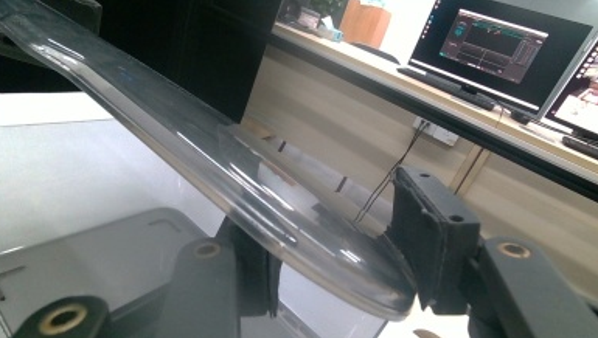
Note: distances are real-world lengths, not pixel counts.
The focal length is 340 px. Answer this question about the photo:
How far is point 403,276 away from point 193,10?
1.460 m

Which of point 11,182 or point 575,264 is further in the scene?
point 575,264

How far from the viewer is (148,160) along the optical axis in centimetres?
29.4

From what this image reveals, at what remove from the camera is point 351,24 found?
3.711m

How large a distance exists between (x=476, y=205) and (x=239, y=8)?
3.803 feet

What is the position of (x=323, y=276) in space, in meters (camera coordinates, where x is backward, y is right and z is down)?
(-0.069, 0.005, 0.022)

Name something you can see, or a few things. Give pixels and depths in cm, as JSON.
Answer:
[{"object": "box", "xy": [97, 259], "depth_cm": 25.6}]

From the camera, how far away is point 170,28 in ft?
4.614

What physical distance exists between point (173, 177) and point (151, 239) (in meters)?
0.062

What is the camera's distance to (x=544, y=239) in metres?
1.166

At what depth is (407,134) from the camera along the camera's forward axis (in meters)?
1.327

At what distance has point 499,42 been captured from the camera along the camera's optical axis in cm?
138.9

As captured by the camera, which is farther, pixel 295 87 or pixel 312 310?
pixel 295 87

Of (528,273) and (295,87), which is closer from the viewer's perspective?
(528,273)

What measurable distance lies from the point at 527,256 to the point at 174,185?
12.31 inches

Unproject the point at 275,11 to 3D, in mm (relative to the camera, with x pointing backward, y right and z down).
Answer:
(-1178, -80, -548)

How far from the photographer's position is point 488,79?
144.0 centimetres

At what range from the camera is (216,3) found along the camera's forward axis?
129.6cm
